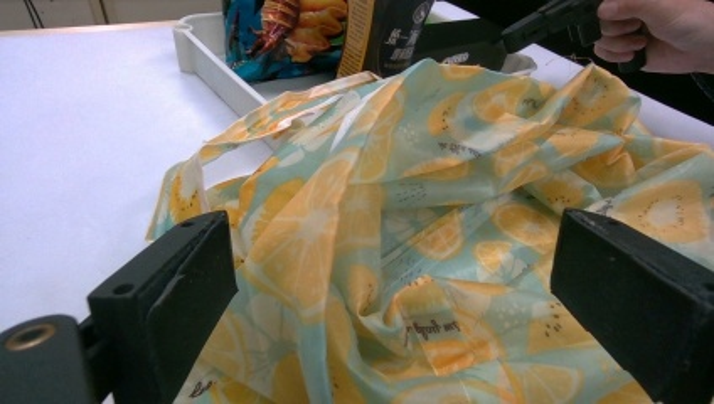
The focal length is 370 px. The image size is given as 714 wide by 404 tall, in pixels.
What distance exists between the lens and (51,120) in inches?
9.63

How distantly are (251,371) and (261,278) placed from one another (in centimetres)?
3.5

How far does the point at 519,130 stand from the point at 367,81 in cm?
10.3

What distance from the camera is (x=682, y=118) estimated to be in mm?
452

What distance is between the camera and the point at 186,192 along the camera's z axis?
0.162 meters

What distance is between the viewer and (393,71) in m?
0.261

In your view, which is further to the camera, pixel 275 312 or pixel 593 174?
pixel 593 174

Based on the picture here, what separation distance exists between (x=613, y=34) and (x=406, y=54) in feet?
0.822

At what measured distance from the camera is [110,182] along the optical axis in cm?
21.4

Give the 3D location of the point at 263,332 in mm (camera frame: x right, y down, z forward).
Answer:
(-30, 41, 116)

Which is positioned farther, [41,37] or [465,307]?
[41,37]

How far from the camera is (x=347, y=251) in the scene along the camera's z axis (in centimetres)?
14.4

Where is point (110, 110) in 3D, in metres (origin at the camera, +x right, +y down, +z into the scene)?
(-0.179, -0.067, 0.263)

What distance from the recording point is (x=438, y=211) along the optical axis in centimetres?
22.8

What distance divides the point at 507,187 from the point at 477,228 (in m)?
0.036

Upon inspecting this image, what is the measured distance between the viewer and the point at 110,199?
0.205 meters

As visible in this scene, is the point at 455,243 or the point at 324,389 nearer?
the point at 324,389

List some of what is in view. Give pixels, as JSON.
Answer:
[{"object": "fruit-print bag", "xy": [438, 209]}]
